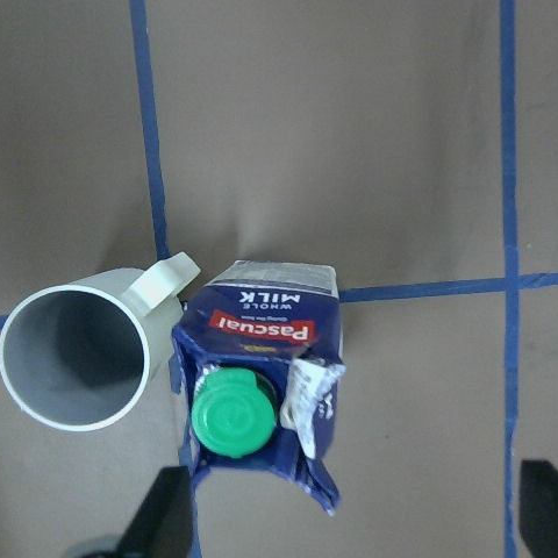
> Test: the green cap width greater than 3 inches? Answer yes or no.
No
